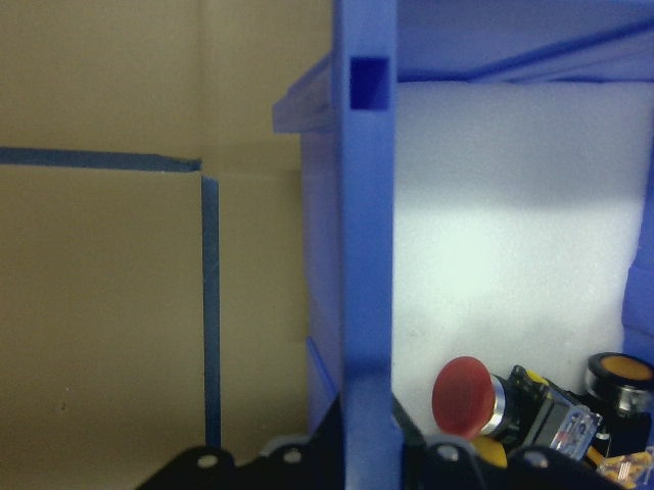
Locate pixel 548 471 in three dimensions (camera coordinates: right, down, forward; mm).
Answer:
(49, 51, 106)

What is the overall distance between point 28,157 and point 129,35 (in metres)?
0.091

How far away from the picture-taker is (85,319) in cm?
29.3

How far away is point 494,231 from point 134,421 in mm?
255

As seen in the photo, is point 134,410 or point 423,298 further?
point 134,410

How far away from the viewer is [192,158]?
27.9 centimetres

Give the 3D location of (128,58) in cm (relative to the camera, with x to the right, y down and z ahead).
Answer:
(-11.3, -10.4, 26.4)

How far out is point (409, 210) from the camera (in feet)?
0.739

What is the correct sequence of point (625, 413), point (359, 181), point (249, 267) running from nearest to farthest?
point (359, 181)
point (625, 413)
point (249, 267)

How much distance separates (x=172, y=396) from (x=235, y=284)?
8.8 cm

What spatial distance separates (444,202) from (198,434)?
0.225m

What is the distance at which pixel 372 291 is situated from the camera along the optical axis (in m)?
0.091

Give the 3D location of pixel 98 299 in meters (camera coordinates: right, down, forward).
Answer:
(-0.143, 0.034, 0.291)

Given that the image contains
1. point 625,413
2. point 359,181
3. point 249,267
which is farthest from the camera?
point 249,267

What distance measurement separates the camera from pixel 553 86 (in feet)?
0.741

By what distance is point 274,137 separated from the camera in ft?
0.923

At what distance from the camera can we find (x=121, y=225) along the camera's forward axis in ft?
0.927

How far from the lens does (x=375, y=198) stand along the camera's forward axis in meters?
0.088

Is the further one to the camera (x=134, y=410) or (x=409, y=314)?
(x=134, y=410)

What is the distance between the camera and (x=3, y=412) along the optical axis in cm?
30.0

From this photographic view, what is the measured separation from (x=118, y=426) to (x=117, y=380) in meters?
0.033

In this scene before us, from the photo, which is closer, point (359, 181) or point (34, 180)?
point (359, 181)

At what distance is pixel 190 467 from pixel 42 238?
0.751 feet
